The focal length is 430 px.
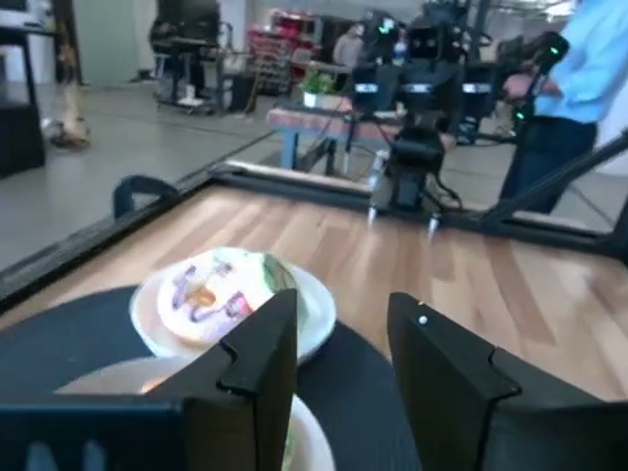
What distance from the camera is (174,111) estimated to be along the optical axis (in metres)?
5.550

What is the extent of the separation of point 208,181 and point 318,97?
1.261m

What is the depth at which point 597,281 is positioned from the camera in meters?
0.613

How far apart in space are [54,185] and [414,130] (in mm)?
3165

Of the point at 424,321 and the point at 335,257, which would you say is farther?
the point at 335,257

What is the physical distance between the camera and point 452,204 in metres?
0.776

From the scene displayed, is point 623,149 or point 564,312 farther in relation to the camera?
point 623,149

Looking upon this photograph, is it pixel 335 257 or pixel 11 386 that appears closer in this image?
pixel 11 386

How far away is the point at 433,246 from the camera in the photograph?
2.171 ft

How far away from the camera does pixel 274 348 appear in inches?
2.82

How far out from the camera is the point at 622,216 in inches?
26.88

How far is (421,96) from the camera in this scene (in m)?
0.551

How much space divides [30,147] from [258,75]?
229.5 cm

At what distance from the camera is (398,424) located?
0.332 m

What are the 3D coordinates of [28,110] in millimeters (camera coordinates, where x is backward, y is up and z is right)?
(-3186, 947, -2168)

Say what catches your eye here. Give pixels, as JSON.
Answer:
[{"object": "blue shirt", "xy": [585, 79]}]

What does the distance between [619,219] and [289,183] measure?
0.573 metres

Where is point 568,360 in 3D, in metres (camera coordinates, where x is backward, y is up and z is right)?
(-0.435, -0.130, 0.264)
